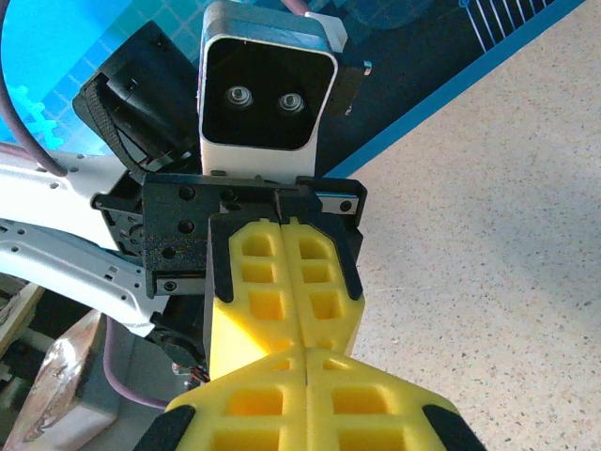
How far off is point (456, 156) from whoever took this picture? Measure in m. Around 0.503 m
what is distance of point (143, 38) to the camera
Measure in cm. Around 19.2 cm
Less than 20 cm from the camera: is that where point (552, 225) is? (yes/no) No
